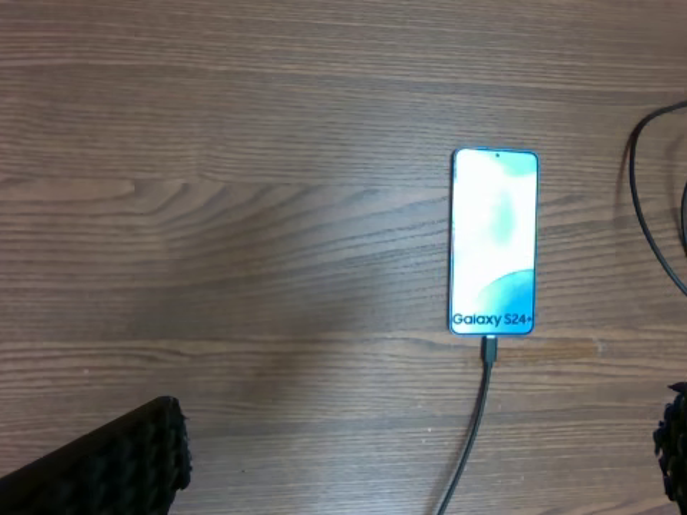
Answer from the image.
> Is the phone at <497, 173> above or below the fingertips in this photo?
The phone at <497, 173> appears above the fingertips in the photo.
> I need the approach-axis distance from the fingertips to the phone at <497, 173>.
12.4in.
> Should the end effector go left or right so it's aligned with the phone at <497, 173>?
My answer: right.
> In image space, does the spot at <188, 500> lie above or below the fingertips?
The spot at <188, 500> appears below the fingertips in the photo.
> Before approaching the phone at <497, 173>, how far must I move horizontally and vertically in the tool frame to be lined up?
It's 2.9in to the right and 1.5in down.
